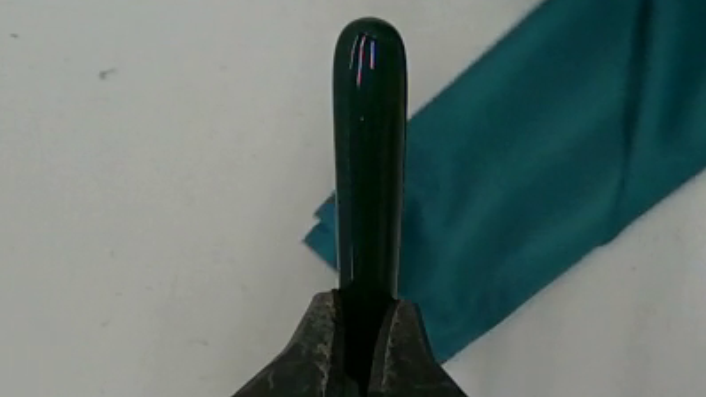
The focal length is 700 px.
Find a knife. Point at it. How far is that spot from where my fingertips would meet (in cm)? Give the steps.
Where the fingertips would meet: pixel (373, 317), depth ≈ 14.9 cm
Knife: pixel (371, 146), depth ≈ 13.7 cm
Ahead = object depth - fingertip depth = 13.7 - 14.9 = -1.2 cm
Right of the fingertips ≈ 0.0 cm
Down from the fingertips ≈ -3.5 cm
Total distance = sqrt(ahead^2 + right^2 + down^2) = sqrt((-1.2)^2 + 0.0^2 + (-3.5)^2) = 3.7 cm
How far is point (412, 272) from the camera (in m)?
0.29
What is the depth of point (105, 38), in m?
0.34
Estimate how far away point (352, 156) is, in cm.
13.8
